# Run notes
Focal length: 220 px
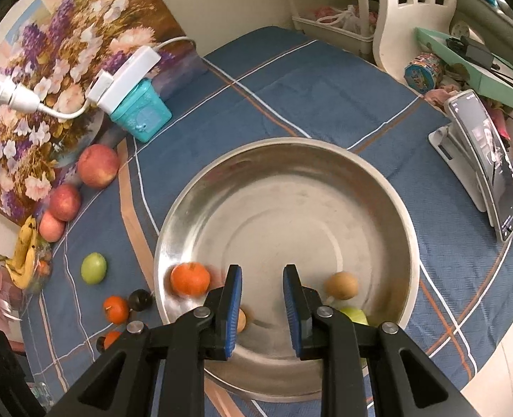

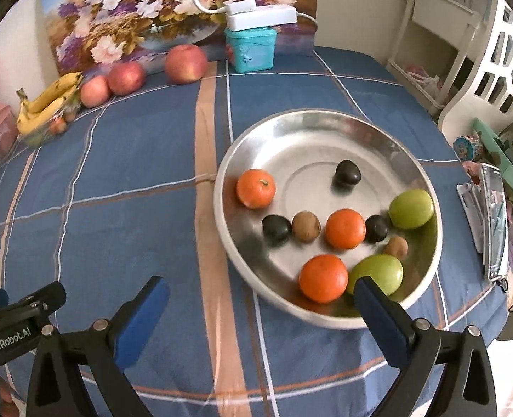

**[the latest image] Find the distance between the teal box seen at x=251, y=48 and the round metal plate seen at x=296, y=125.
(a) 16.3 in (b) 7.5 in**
(b) 7.5 in

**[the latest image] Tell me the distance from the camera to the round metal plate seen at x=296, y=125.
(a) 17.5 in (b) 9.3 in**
(b) 9.3 in

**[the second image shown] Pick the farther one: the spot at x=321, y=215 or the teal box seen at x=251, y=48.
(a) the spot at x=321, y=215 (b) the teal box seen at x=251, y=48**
(b) the teal box seen at x=251, y=48

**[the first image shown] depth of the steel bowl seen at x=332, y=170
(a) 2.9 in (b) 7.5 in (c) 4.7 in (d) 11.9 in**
(b) 7.5 in

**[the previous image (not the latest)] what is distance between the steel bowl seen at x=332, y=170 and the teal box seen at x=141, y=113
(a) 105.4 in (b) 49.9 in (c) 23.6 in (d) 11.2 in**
(d) 11.2 in

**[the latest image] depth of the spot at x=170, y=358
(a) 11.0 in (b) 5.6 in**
(b) 5.6 in

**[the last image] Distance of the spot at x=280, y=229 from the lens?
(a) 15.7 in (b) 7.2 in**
(b) 7.2 in

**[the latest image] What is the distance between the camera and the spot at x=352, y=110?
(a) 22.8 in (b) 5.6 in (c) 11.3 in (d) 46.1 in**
(c) 11.3 in

